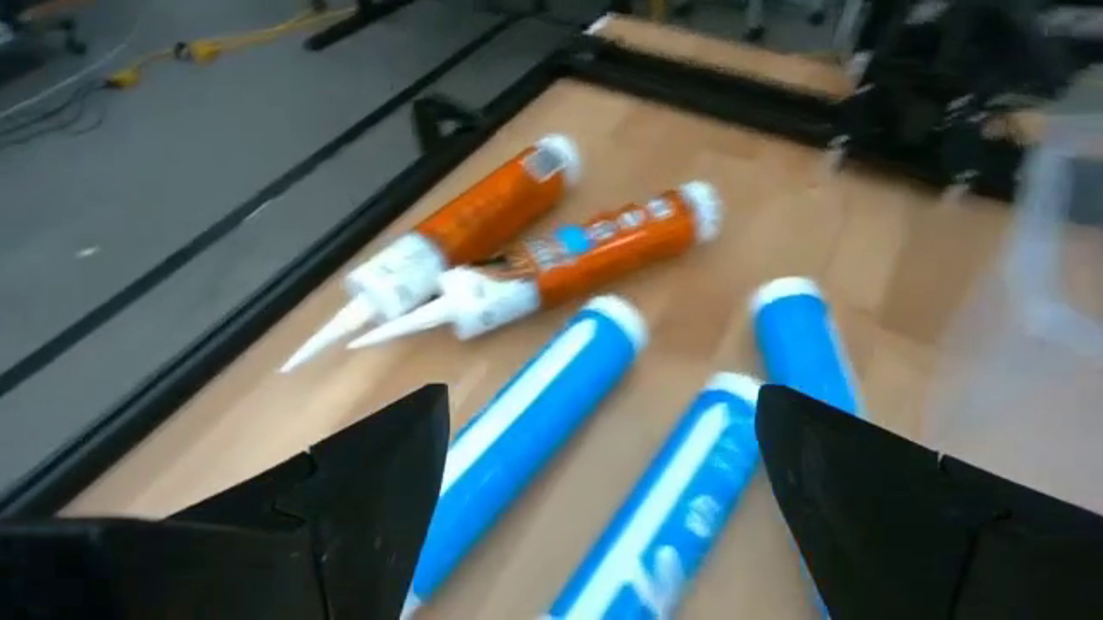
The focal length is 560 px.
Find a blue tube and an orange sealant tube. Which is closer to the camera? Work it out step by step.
Blue tube: pixel (645, 558), depth: about 25.8 cm
Orange sealant tube: pixel (554, 267), depth: about 38.4 cm
Comparison: 25.8 < 38.4
Answer: blue tube
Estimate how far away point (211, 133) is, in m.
2.268
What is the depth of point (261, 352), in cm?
39.7
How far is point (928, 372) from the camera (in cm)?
37.7
